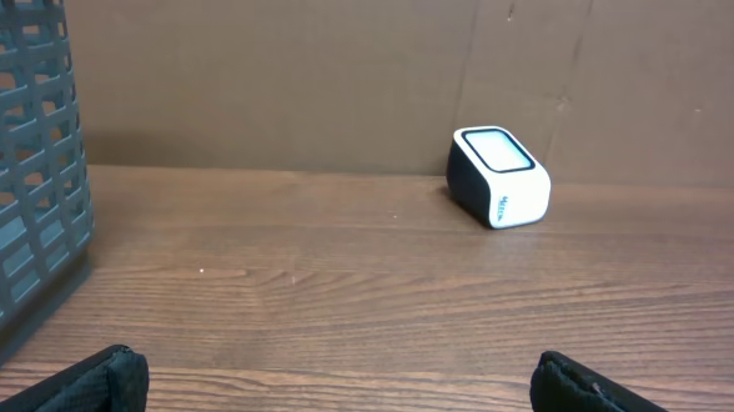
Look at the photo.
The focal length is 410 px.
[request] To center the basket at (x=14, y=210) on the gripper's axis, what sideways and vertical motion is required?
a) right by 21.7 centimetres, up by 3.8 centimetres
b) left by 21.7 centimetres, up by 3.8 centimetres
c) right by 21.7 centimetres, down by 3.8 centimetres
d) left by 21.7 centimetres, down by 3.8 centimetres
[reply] d) left by 21.7 centimetres, down by 3.8 centimetres
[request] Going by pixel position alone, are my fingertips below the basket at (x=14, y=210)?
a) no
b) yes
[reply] b) yes
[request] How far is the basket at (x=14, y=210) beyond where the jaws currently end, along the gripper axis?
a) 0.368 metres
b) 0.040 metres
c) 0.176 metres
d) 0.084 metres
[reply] c) 0.176 metres
